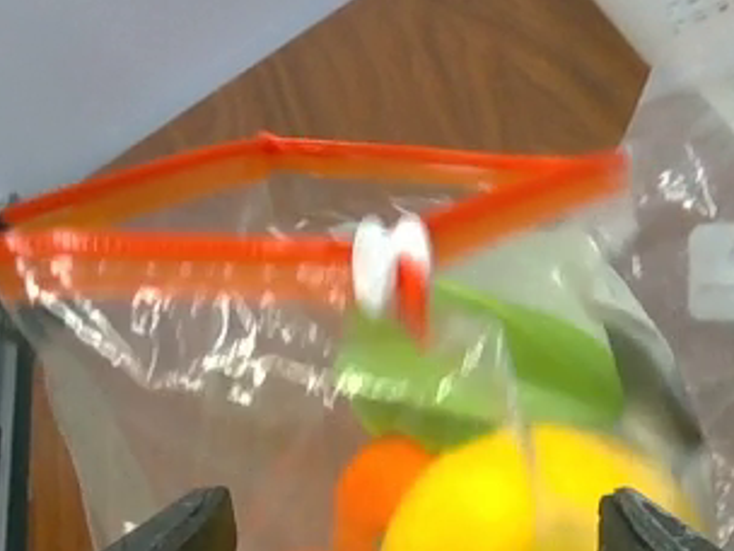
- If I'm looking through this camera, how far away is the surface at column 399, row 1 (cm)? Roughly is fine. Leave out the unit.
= 71
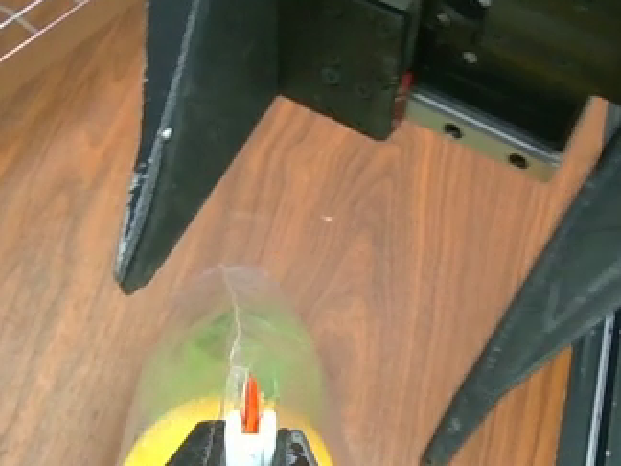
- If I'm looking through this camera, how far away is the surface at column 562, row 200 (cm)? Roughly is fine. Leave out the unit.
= 61
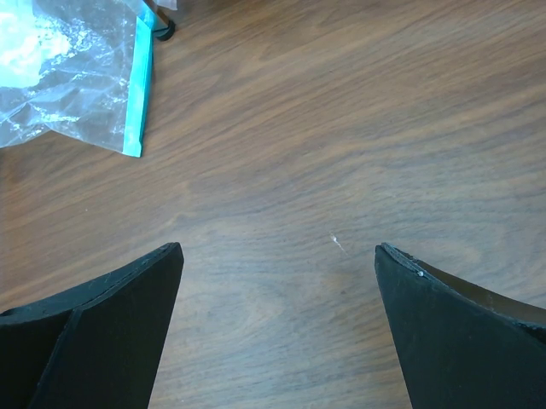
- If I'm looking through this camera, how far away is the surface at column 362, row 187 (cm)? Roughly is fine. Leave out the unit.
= 23
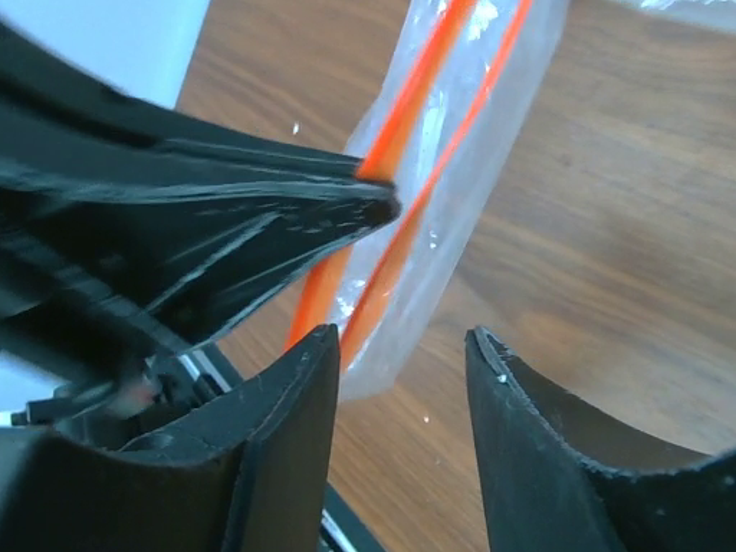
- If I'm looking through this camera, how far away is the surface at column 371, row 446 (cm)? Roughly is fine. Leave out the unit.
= 40
